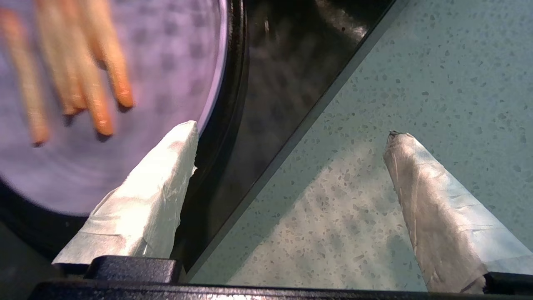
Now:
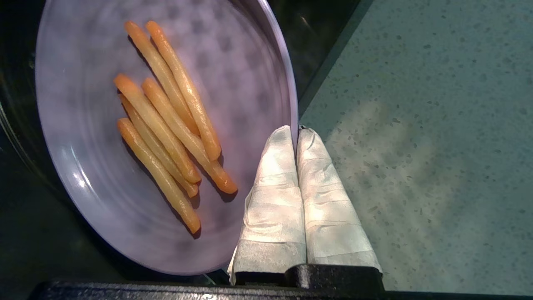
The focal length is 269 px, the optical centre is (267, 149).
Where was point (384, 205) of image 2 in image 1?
[372, 254]
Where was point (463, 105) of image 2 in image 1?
[458, 155]
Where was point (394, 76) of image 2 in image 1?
[391, 119]
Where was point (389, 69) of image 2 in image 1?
[386, 111]
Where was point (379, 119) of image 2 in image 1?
[372, 161]
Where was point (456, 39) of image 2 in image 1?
[454, 90]
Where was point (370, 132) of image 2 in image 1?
[362, 174]
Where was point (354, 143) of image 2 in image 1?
[345, 183]
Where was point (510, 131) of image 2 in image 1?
[504, 187]
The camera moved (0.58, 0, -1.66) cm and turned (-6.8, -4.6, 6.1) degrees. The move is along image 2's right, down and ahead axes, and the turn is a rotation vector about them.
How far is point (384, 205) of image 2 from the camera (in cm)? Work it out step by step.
Same point in image 1: (372, 254)
Lens distortion: small
With the camera's turn undone = (372, 254) rotated by (6.8, 4.6, -6.1) degrees = (402, 209)
Disparity in x = 402 - 384 = 18 px
Pixels from centre = 402 - 267 = 135 px
Depth = (focal length * move right - pixels from centre * move ahead) / disparity = (269 * 0.58 - 135 * (-1.66)) / 18 = (156.02 - (-224.1)) / 18 = 380.12 / 18 = 21.1 cm
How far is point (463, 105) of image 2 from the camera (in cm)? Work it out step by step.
Same point in image 1: (458, 155)
Lens distortion: small
With the camera's turn undone = (458, 155) rotated by (6.8, 4.6, -6.1) degrees = (492, 99)
Disparity in x = 492 - 463 = 29 px
Pixels from centre = 492 - 267 = 225 px
Depth = (focal length * move right - pixels from centre * move ahead) / disparity = (269 * 0.58 - 225 * (-1.66)) / 29 = (156.02 - (-373.5)) / 29 = 529.52 / 29 = 18.3 cm
